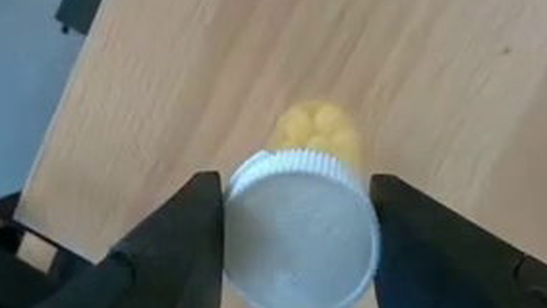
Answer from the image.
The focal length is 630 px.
The yellow medicine bottle at (316, 130) is how far from the spot at pixel (321, 183)? -> About 7.1 cm
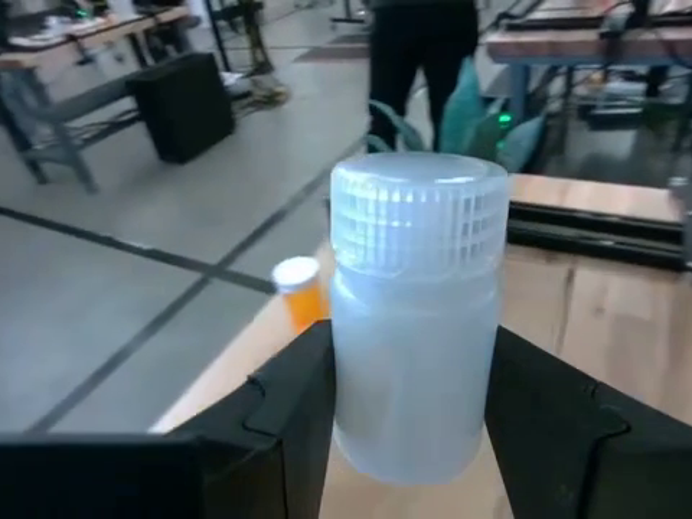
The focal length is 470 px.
The spot at pixel (408, 160) is how far from the white bottle at (415, 310)? -> About 3.3 cm
